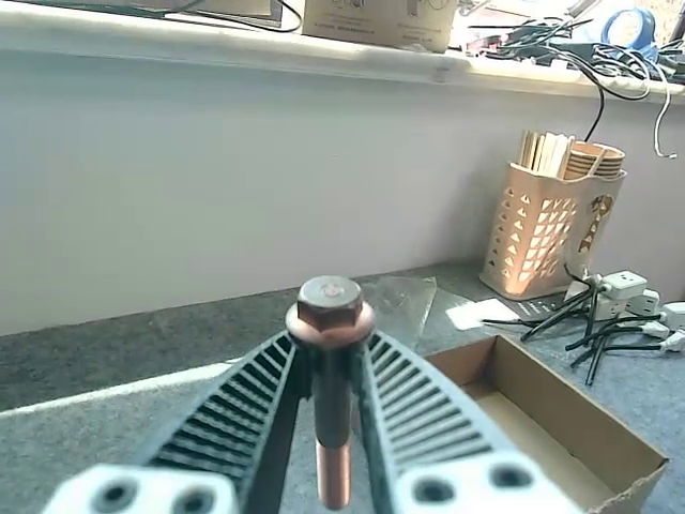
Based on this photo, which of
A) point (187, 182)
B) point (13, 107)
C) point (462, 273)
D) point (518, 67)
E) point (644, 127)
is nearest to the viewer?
point (13, 107)

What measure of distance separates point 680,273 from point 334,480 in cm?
116.7

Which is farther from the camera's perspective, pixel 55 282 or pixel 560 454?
pixel 55 282

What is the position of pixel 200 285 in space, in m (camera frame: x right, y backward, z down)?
(-0.149, -0.505, 0.030)

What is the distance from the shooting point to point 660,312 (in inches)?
22.70

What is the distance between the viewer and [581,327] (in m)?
0.56

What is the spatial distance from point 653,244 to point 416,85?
2.191 feet

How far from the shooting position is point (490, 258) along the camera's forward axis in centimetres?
62.8

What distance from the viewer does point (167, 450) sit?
0.09m

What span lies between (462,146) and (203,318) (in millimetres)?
370

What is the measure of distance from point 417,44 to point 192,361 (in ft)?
1.24

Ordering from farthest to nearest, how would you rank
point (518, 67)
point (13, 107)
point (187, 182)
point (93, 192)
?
point (518, 67) > point (187, 182) > point (93, 192) > point (13, 107)

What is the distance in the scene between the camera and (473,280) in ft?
2.10

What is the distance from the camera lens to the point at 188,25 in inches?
14.64

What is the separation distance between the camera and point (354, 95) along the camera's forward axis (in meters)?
0.50

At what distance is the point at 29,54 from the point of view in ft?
1.17

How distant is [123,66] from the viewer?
1.275 ft

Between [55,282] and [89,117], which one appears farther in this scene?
[55,282]

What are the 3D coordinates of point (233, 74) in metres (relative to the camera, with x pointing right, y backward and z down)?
(-0.097, -0.433, -0.163)

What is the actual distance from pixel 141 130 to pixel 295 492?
0.31 m

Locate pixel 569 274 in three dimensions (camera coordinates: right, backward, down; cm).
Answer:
(27.3, -58.2, 2.2)

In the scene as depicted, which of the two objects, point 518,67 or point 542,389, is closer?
point 542,389

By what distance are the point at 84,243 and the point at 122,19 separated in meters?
0.19
